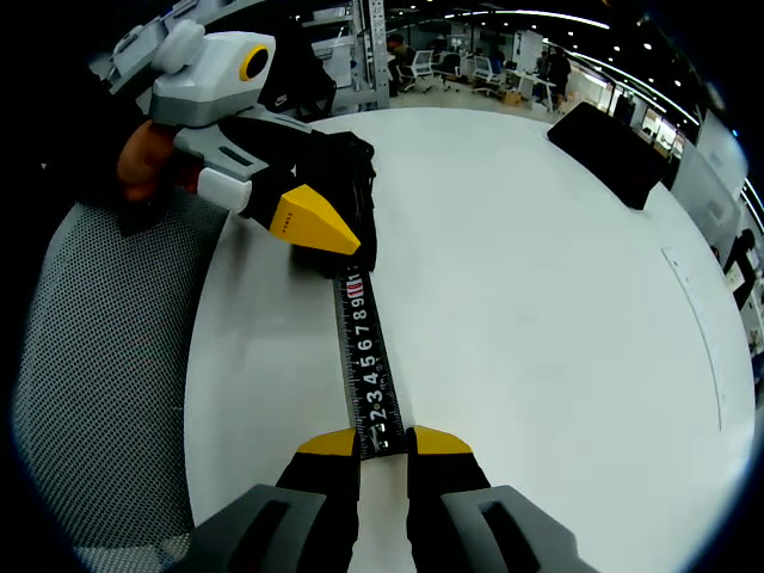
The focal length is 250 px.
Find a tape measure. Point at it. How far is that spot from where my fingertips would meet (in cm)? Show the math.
Where the fingertips would meet: at (392, 418), depth: about 12.5 cm
Tape measure: at (373, 402), depth: about 11.0 cm
Forward = object depth - fingertip depth = 11.0 - 12.5 = -1.5 cm
Right of the fingertips: about -0.9 cm
Down from the fingertips: about -1.6 cm
Distance = sqrt(forward^2 + right^2 + down^2) = sqrt((-1.5)^2 + (-0.9)^2 + (-1.6)^2) = 2.4 cm
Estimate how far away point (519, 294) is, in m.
0.164
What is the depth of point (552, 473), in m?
0.101
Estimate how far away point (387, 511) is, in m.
0.101
